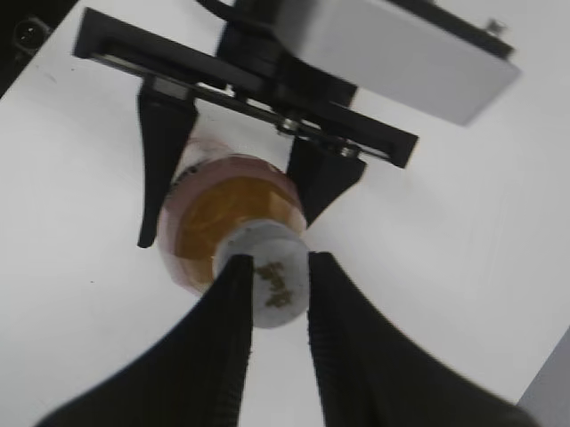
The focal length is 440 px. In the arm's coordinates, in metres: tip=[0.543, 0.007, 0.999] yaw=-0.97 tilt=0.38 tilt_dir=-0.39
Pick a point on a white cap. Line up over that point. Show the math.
White cap: at (280, 253)
Spot straight below the gripper: (282, 289)
Offset right in the picture ≈ 0.000 m
Offset up in the picture ≈ 0.010 m
Picture right, in the arm's axes = (cos(yaw), sin(yaw)) = (cos(-0.97), sin(-0.97)) = (0.565, -0.825)
Picture up, in the arm's axes = (-sin(yaw), cos(yaw)) = (0.825, 0.565)
Move = offset right × picture right + offset up × picture up = 0.000 × (0.565, -0.825) + 0.010 × (0.825, 0.565) = (0.008, 0.006) m
New position = tip + move = (0.543, 0.007) + (0.008, 0.006) = (0.551, 0.013) m
Distance to move = √(0.008² + 0.006²) = 0.010 m
Lined up already (within 0.02 m)? 0.010 < 0.02, so yes
